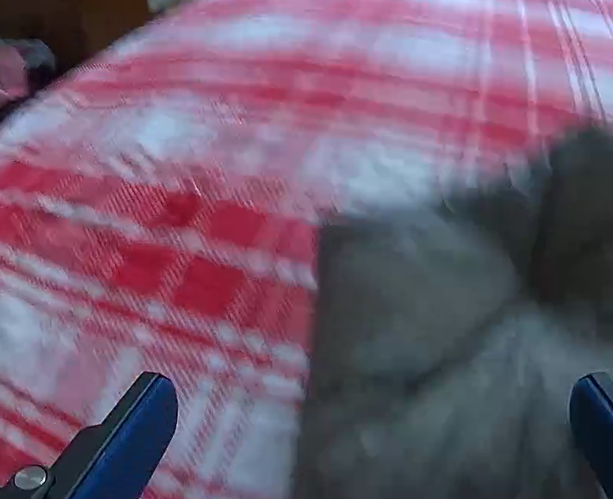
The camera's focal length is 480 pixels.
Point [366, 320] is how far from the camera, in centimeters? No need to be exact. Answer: 15 cm
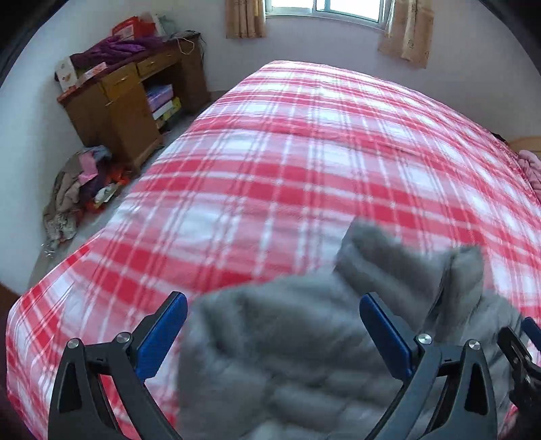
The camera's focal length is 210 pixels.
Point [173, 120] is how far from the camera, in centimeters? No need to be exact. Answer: 140 cm
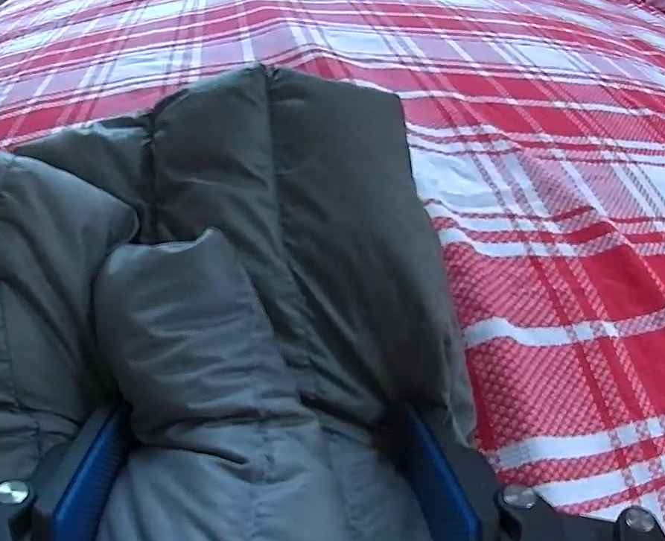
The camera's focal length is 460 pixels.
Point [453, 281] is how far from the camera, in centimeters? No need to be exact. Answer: 15 cm
